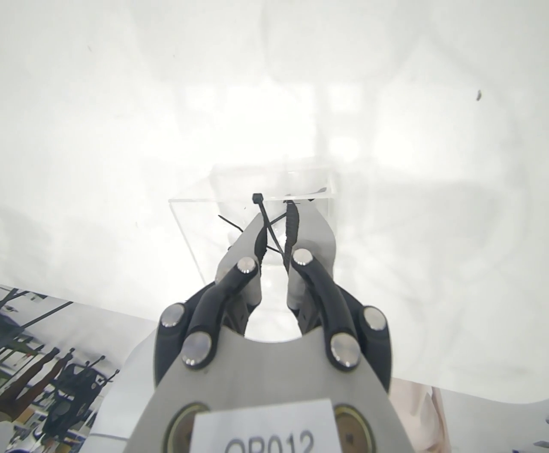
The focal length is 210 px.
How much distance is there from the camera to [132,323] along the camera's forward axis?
80.51 inches

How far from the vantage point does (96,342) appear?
2599 millimetres

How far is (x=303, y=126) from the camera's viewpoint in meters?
0.112

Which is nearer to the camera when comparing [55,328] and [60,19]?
[60,19]

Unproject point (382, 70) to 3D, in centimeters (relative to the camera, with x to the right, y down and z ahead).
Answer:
(5.1, -7.1, 9.3)

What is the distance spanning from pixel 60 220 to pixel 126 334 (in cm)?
290.4

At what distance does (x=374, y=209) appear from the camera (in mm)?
130

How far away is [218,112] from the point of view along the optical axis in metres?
0.117

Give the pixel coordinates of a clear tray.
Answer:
[206,200]

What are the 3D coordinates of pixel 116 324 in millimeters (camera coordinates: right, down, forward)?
(-1810, 1210, 2140)

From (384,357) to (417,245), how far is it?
0.103m

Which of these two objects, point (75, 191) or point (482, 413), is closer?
point (75, 191)

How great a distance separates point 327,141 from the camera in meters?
0.114

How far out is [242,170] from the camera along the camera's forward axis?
0.134 meters

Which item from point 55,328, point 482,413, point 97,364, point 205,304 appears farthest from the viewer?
point 97,364

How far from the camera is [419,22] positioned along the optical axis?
0.271 ft

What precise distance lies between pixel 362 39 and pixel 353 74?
1.3cm

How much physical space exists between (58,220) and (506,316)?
426mm
